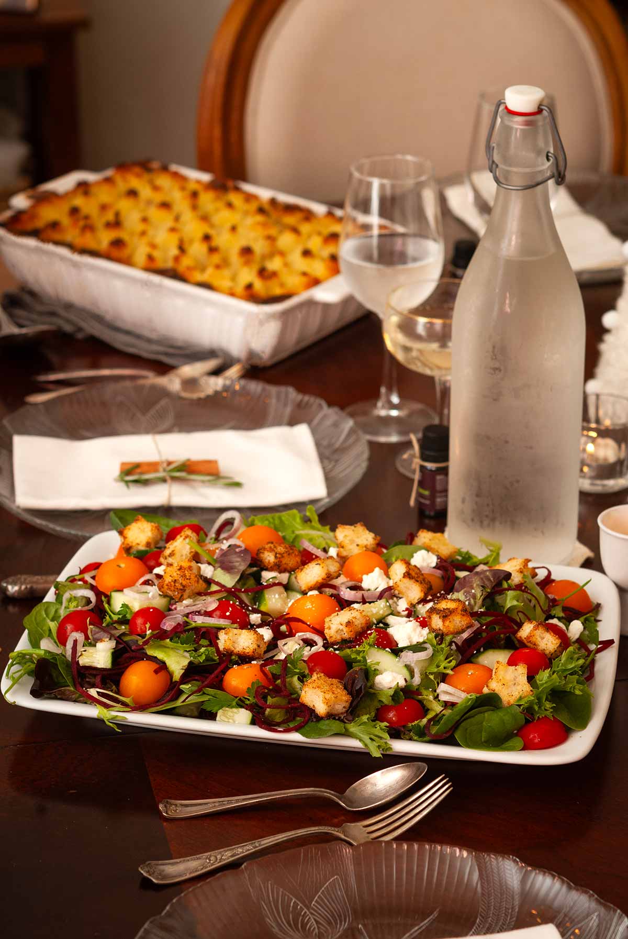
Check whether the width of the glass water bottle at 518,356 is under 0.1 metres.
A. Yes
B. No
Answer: A
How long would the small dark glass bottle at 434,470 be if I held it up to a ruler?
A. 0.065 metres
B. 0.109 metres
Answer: A
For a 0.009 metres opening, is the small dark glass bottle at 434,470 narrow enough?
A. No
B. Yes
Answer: A
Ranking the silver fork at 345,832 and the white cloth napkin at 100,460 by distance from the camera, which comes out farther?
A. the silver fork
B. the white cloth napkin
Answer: B
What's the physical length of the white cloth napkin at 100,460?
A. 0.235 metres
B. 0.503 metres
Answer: A
